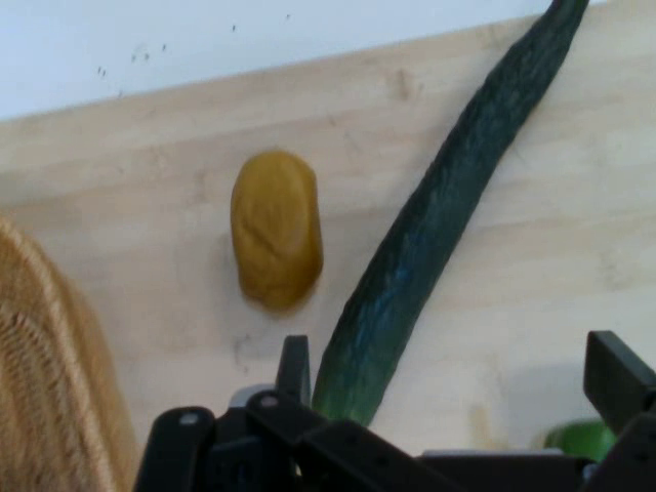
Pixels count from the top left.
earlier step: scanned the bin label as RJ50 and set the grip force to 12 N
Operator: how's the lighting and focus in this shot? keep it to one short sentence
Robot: It's brightly lit but a bit soft, with the pale areas looking washed out.
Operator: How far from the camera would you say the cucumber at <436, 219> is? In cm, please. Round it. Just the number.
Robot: 34
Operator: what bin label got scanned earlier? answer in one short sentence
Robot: The bin label scanned earlier was RJ50.
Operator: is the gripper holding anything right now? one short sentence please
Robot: No, the gripper's jaws are open and it doesn't look like it's holding anything.
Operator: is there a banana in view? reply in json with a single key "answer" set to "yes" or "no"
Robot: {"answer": "no"}
